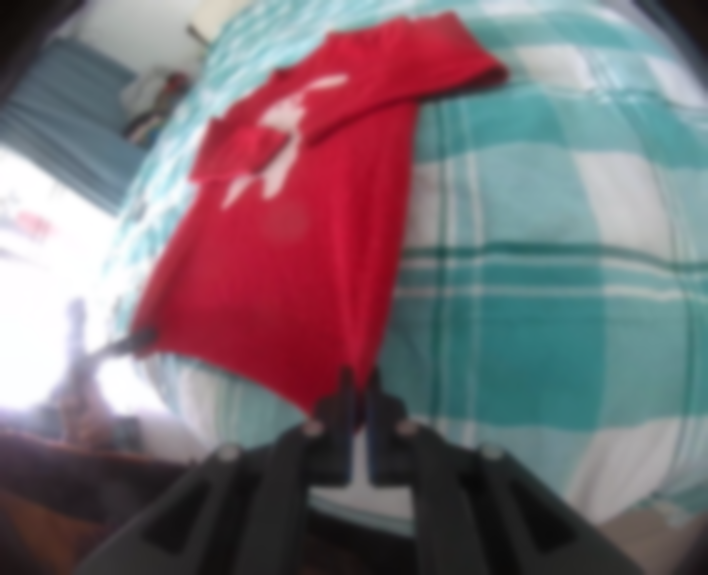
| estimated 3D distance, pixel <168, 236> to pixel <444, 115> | 45.9 cm |
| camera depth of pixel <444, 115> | 17.4 cm |
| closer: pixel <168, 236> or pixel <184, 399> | pixel <184, 399> |
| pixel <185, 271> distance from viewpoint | 27.1 cm |
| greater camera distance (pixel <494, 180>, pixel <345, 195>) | pixel <345, 195> |
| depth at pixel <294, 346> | 15.9 cm |
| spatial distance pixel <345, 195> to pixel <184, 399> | 24.9 cm |
